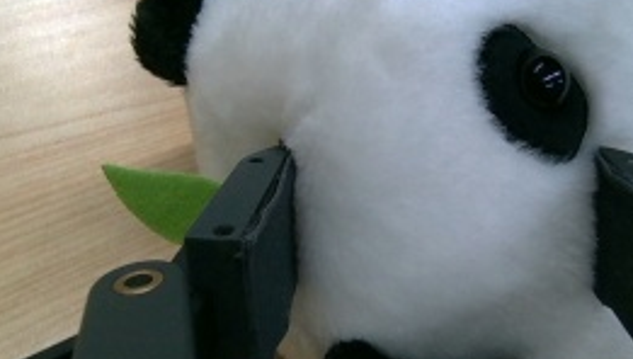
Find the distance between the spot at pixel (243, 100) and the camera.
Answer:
Roughly 0.106 metres from the viewpoint.
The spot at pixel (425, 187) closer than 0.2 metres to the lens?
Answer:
yes
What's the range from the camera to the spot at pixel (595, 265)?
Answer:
About 0.080 metres from the camera.
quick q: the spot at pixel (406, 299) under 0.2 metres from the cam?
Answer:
yes
